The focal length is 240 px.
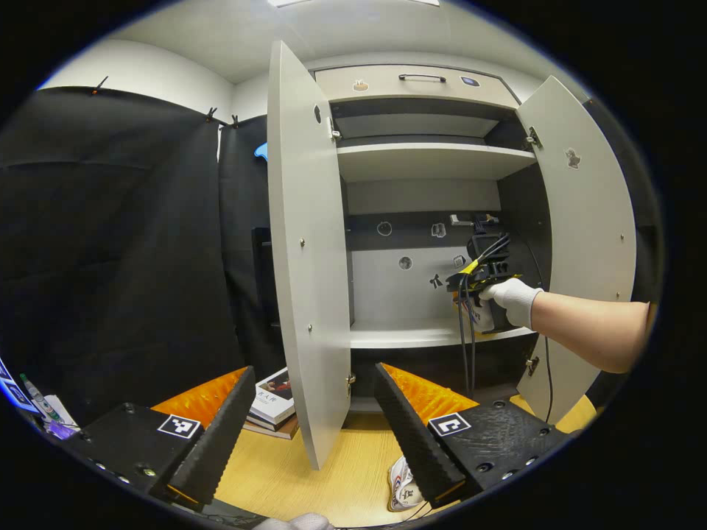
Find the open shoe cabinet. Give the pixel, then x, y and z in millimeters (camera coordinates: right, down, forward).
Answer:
(431, 165), at (183, -249, 467)

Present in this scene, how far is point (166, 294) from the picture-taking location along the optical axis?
1.849 feet

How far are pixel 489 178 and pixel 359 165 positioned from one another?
37.5 centimetres

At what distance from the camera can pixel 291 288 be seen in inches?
6.82

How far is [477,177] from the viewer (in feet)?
1.76

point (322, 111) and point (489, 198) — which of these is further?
point (489, 198)

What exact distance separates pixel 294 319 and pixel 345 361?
0.23m

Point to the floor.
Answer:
[292, 478]

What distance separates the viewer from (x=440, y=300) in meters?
0.61

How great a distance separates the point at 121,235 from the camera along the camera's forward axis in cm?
41.1

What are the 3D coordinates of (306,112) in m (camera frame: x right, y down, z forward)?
(-0.048, -0.211, 0.227)

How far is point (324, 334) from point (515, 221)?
1.793 feet

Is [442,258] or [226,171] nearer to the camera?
[442,258]

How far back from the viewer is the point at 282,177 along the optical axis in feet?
0.54

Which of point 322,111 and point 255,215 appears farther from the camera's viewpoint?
point 255,215

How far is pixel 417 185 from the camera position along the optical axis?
0.58 meters

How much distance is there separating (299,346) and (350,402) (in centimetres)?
39.8

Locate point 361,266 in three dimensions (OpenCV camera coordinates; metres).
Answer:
(0.021, 0.003, 0.613)

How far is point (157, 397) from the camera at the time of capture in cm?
44.6
